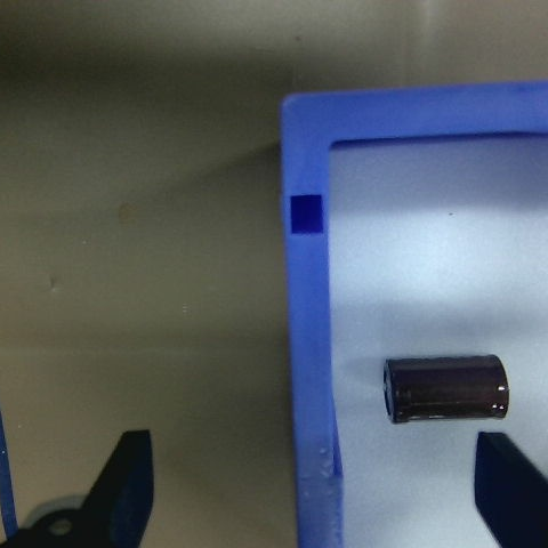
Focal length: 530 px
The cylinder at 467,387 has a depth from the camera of nine inches.
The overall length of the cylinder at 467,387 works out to two inches.
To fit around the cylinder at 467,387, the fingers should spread one inch.
